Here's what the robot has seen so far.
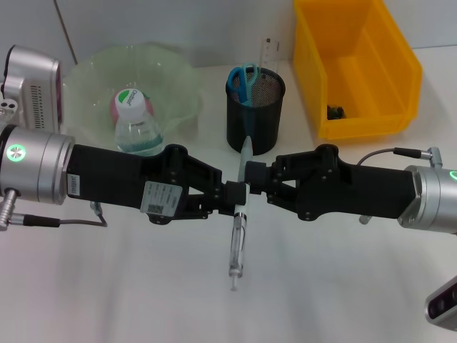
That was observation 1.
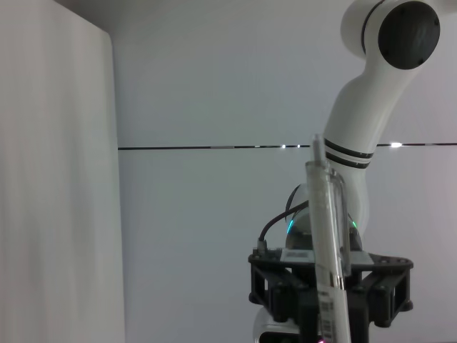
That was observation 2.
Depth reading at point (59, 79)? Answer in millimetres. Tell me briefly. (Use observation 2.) I'd say 452 millimeters.
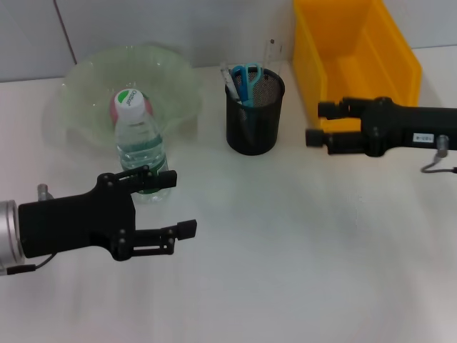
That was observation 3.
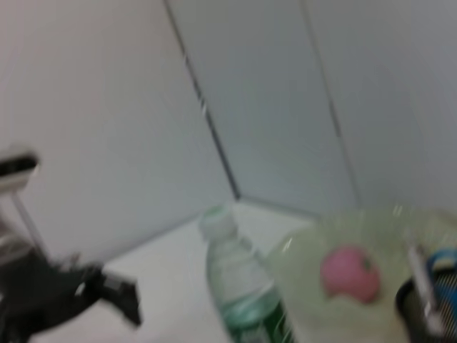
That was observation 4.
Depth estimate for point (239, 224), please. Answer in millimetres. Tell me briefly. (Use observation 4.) About 834 millimeters.
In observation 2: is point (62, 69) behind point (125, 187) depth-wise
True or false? False.
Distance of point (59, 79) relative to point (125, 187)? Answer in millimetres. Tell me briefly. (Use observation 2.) It's about 392 millimeters.
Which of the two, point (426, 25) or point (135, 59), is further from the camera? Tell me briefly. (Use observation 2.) Point (135, 59) lies farther out.
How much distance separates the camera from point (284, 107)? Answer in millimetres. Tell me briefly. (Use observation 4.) It's about 672 millimeters away.
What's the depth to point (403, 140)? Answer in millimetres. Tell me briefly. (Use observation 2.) Point (403, 140) sits about 843 millimeters away.
